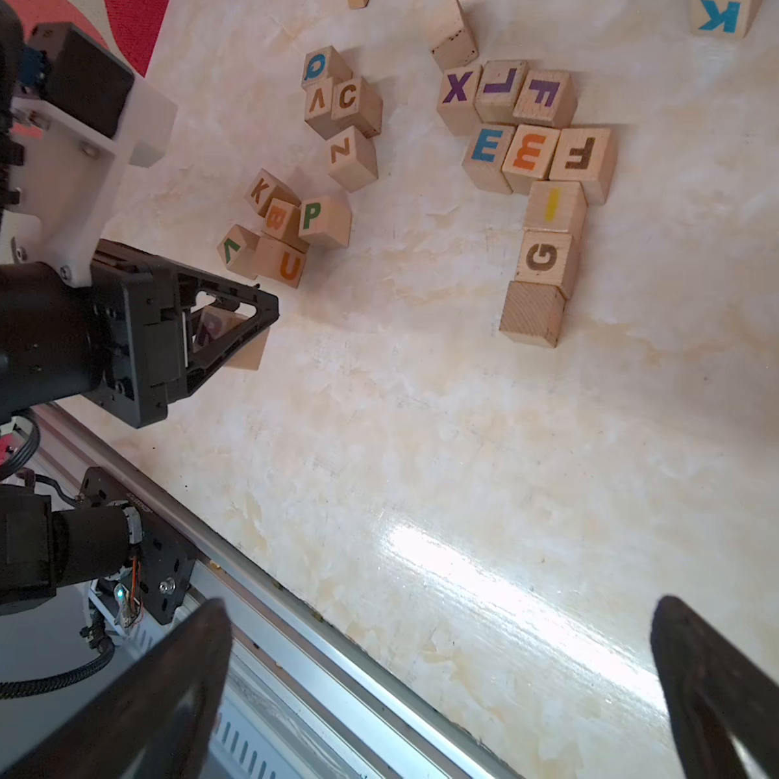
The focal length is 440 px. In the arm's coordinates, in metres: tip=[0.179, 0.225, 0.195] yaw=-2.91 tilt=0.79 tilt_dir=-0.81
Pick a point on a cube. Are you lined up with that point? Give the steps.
Cube: at (492, 139)
Where the gripper would land if lowered vertically: (578, 531)
Error right in the picture ~ -0.036 m
Error up in the picture ~ 0.230 m
Picture right, in the arm's axes = (cos(yaw), sin(yaw)) = (cos(-2.91), sin(-2.91)) = (-0.973, -0.230)
Picture up, in the arm's axes = (-sin(yaw), cos(yaw)) = (0.230, -0.973)
Move = error right * picture right + error up * picture up = -0.036 * (-0.973, -0.230) + 0.230 * (0.230, -0.973) = (0.088, -0.216) m
Target = tip + move = (0.179, 0.225) + (0.088, -0.216) = (0.267, 0.009) m
Distance to move = sqrt(0.088**2 + (-0.216)**2) = 0.233 m
Lined up (within 0.02 m)? 0.233 >= 0.02, so no
